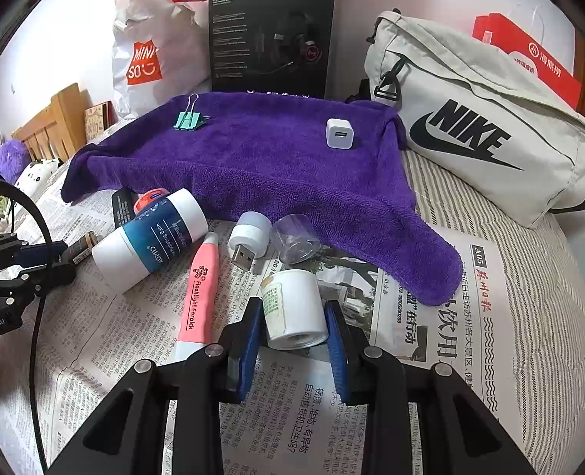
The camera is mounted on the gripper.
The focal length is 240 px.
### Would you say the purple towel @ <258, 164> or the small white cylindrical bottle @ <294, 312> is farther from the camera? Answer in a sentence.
Between the purple towel @ <258, 164> and the small white cylindrical bottle @ <294, 312>, the object deeper in the scene is the purple towel.

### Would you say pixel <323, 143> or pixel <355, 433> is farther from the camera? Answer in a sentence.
Between pixel <323, 143> and pixel <355, 433>, the object deeper in the scene is pixel <323, 143>.

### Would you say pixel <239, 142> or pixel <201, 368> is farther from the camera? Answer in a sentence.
Between pixel <239, 142> and pixel <201, 368>, the object deeper in the scene is pixel <239, 142>.

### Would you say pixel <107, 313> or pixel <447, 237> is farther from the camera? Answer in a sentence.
Between pixel <107, 313> and pixel <447, 237>, the object deeper in the scene is pixel <447, 237>.

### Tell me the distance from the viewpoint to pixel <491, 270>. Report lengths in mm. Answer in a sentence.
The range from the camera to pixel <491, 270> is 138 mm.

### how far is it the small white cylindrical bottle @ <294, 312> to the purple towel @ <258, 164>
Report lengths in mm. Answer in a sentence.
The vector from the small white cylindrical bottle @ <294, 312> to the purple towel @ <258, 164> has a length of 157 mm.

